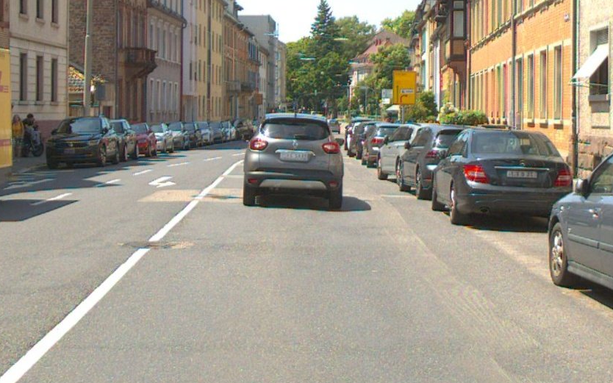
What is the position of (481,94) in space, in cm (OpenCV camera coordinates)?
(800, -424, 5436)

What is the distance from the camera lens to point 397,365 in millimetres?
7503

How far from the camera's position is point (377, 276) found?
38.0 feet

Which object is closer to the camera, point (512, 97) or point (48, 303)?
point (48, 303)

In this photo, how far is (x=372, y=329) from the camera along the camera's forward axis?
8870mm

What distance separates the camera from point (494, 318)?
31.1 feet

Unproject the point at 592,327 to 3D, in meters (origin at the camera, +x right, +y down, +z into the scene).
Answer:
(2.15, 0.97, 9.01)

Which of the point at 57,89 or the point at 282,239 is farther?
the point at 57,89

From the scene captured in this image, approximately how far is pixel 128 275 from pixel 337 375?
461 cm

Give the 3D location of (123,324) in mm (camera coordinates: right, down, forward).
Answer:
(-1358, 932, 8837)

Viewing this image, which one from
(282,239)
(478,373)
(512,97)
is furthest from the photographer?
(512,97)

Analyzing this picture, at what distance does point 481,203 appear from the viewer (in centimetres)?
1719

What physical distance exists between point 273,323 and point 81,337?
4.91 feet

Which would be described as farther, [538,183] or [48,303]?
[538,183]

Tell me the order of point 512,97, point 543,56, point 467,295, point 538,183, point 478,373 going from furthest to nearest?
point 512,97, point 543,56, point 538,183, point 467,295, point 478,373

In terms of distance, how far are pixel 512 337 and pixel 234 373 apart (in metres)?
2.35

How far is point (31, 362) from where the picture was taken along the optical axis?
7491 millimetres

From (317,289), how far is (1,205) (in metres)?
11.3

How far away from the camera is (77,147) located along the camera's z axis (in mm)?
37881

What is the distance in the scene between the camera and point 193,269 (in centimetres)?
1191

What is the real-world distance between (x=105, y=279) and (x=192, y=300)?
4.67 ft

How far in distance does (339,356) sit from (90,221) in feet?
31.9

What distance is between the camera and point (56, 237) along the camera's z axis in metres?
14.9
